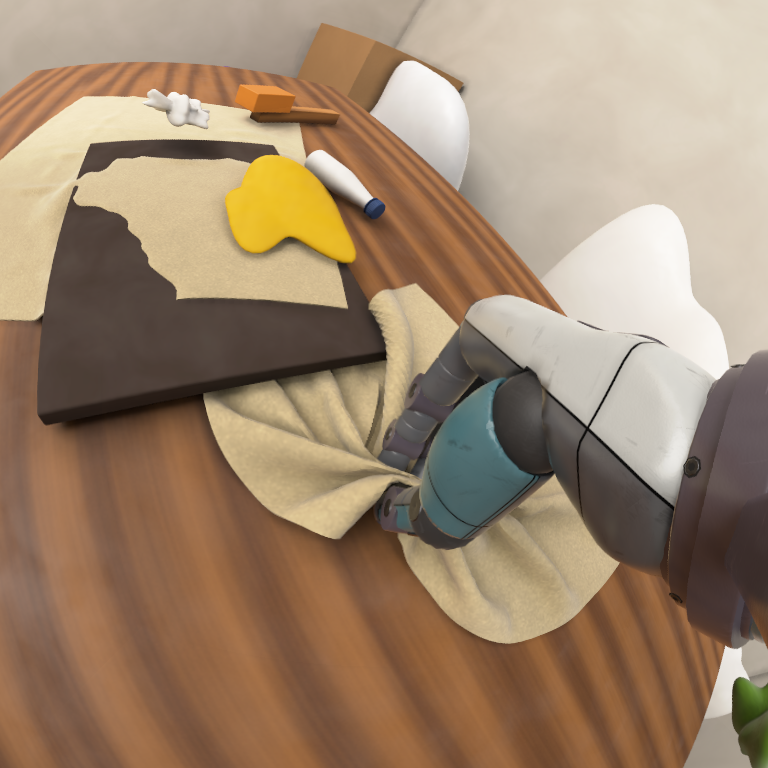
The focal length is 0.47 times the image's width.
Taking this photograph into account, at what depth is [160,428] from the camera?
176 millimetres

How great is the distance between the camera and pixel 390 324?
254 millimetres

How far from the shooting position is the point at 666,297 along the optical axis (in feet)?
2.340

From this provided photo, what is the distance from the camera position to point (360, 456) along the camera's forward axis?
20.3 cm

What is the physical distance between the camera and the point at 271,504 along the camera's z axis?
181mm

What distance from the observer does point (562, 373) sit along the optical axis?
8.3 cm

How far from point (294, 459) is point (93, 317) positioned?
15.2 centimetres

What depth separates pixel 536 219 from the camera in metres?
1.170

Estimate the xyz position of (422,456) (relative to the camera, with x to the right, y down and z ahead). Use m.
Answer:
(0.023, 0.044, 0.215)

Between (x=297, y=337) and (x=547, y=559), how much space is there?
23.2cm

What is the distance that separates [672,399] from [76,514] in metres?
0.235

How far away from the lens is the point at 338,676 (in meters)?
0.143

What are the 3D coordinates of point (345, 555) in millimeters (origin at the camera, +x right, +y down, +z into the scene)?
(-22, 96, 186)

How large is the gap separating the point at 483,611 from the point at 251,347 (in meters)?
0.213

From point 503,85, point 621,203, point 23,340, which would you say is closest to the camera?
point 23,340

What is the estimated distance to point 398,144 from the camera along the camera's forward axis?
0.688 metres

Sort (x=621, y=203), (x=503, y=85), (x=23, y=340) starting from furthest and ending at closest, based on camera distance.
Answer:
(x=503, y=85), (x=621, y=203), (x=23, y=340)

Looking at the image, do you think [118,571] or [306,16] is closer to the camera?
[118,571]

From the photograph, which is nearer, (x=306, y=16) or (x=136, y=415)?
(x=136, y=415)

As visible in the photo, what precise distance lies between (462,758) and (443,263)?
1.570ft

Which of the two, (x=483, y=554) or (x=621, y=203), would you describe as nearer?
(x=483, y=554)

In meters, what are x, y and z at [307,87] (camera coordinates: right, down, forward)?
(-0.217, -0.840, 0.761)

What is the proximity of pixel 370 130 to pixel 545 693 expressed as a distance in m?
0.955
